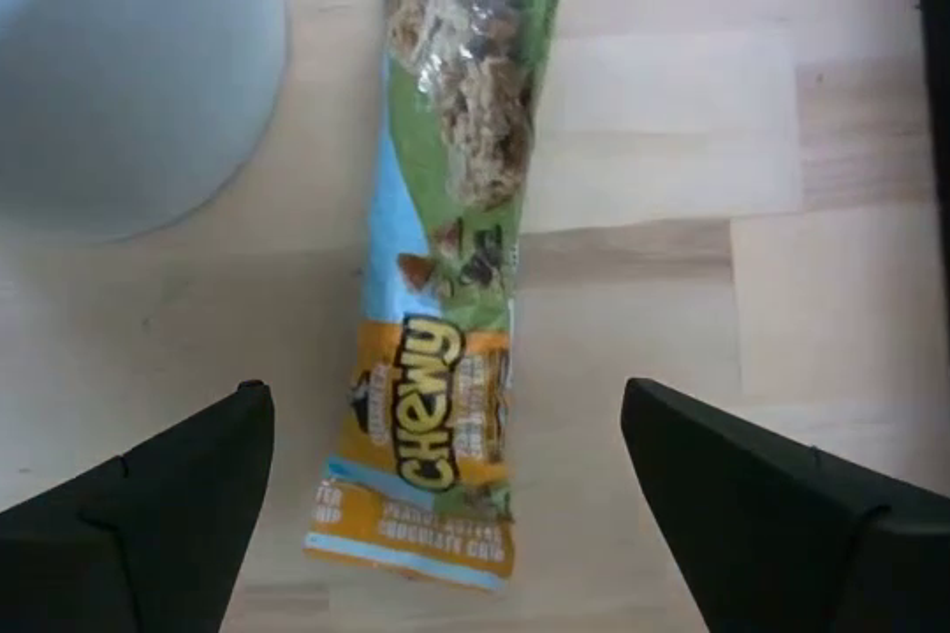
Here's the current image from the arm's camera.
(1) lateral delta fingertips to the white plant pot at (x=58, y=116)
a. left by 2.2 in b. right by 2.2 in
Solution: a
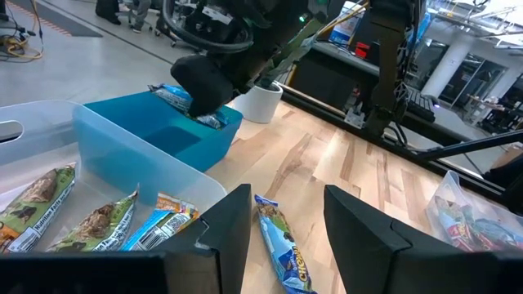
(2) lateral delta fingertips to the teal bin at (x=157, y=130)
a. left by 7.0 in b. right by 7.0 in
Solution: a
